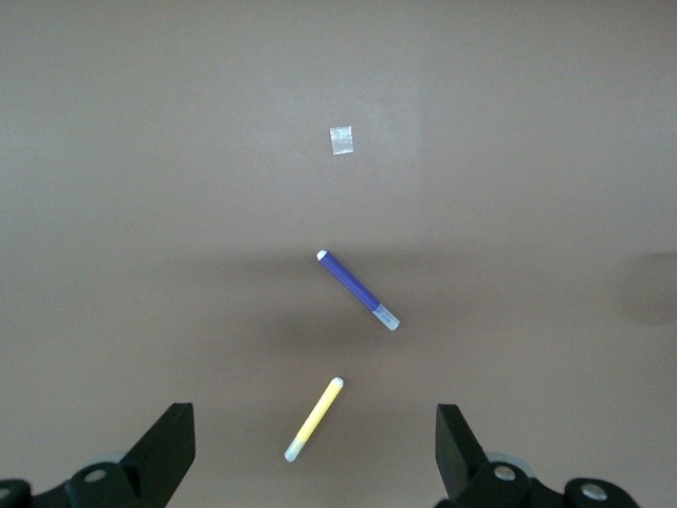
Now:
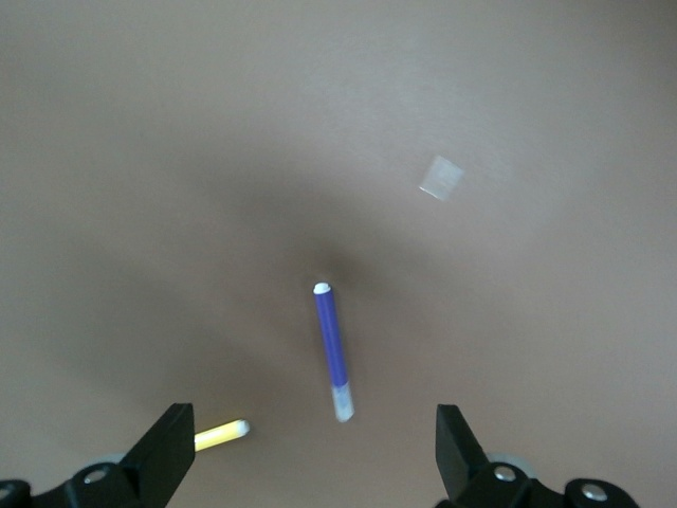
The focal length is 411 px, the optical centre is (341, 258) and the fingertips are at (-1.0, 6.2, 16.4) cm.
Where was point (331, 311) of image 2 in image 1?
[336, 264]
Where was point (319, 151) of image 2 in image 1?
[262, 176]
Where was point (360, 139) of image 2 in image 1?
[280, 152]
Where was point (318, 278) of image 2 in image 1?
[316, 250]
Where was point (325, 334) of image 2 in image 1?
[343, 281]
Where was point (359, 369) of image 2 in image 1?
[380, 289]
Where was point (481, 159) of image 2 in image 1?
[356, 112]
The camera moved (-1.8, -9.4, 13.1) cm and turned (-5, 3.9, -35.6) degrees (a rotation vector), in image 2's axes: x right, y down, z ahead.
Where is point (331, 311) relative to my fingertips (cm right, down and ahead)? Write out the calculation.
Same point in image 1: (336, 264)
Lens distortion: small
Corrected for the turn = (336, 264) rotated by (5, -3.9, 35.6) degrees = (318, 218)
Disparity in y = 218 - 311 = -93 px
Pixels from centre = 218 - 258 = -40 px
Depth = (focal length * move down - pixels from centre * move ahead) / disparity = (411 * (-9.4) - (-40) * 13.1) / (-93) = (-3863.4 - (-524)) / (-93) = -3339.4 / (-93) = 35.9 cm
Right of the camera = (x - centre x) * depth / focal length = (331 - 341) * 35.9 / 411 = -0.9 cm
Down from the camera = (y - centre y) * depth / focal length = (311 - 258) * 35.9 / 411 = 4.6 cm
Offset = (right, down, depth) - fingertips = (-0.9, 4.6, 35.9) - (-1.0, 6.2, 16.4) = (0.1, -1.6, 19.5) cm
Would closing now pinch that exact spot? no
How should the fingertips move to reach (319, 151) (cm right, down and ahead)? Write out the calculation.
Same point in image 1: (262, 176)
Lens distortion: small
Corrected for the turn = (262, 176) rotated by (5, -3.9, 35.6) degrees = (308, 98)
Disparity in y = 98 - 151 = -53 px
Pixels from centre = 98 - 258 = -160 px
Depth = (focal length * move down - pixels from centre * move ahead) / disparity = (411 * (-9.4) - (-160) * 13.1) / (-53) = (-3863.4 - (-2096)) / (-53) = -1767.4 / (-53) = 33.3 cm
Right of the camera = (x - centre x) * depth / focal length = (319 - 341) * 33.3 / 411 = -1.8 cm
Down from the camera = (y - centre y) * depth / focal length = (151 - 258) * 33.3 / 411 = -8.7 cm
Offset = (right, down, depth) - fingertips = (-1.8, -8.7, 33.3) - (-1.0, 6.2, 16.4) = (-0.8, -14.9, 16.9) cm
Would closing now pinch that exact spot? no
